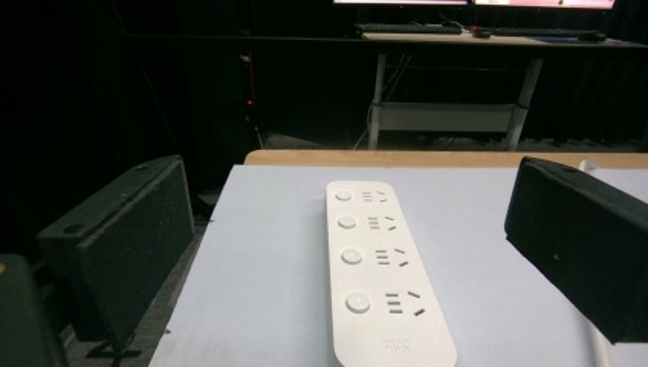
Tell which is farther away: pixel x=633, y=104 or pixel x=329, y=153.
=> pixel x=633, y=104
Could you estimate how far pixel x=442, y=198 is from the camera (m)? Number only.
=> 0.38
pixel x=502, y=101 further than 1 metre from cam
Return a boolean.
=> True
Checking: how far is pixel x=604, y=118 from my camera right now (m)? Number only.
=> 2.24
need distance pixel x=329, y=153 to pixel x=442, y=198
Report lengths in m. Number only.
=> 0.21
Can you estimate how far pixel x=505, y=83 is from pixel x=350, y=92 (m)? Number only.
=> 0.96
